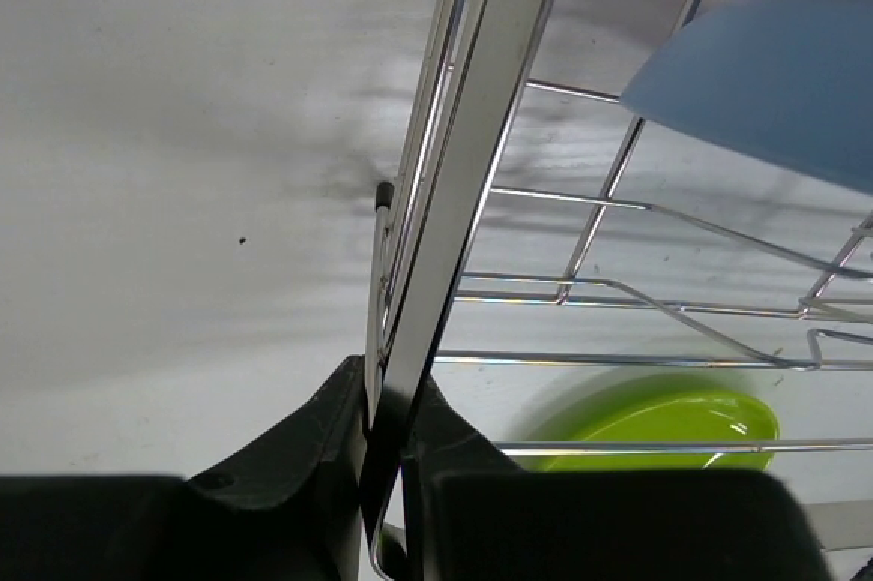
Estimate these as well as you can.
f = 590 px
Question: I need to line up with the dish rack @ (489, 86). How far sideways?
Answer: Right 1.6 cm

